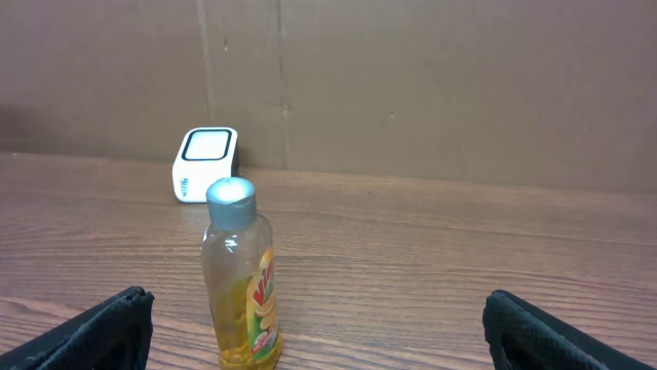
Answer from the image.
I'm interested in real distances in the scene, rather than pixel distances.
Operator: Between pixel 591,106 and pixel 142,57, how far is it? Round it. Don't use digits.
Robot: seventy-eight centimetres
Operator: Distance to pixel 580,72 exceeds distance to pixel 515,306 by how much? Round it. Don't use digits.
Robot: forty-three centimetres
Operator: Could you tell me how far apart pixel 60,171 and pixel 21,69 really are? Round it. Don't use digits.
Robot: twenty-three centimetres
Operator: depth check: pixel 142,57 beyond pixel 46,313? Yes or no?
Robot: yes
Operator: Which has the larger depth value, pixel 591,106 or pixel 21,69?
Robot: pixel 21,69
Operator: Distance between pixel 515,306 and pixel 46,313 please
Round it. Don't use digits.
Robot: forty-one centimetres
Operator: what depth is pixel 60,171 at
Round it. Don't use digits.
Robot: sixty-four centimetres
